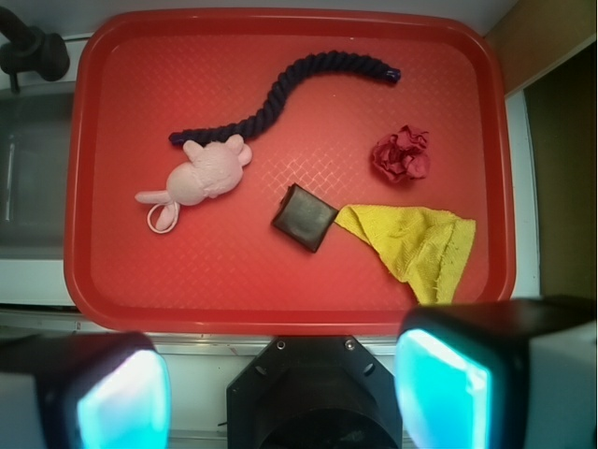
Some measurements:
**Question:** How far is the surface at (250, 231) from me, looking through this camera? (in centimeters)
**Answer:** roughly 26.4 centimeters

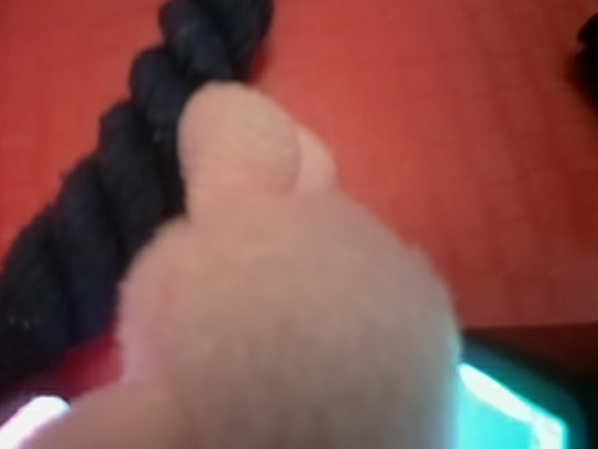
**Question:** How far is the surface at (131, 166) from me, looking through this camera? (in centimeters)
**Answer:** roughly 6.1 centimeters

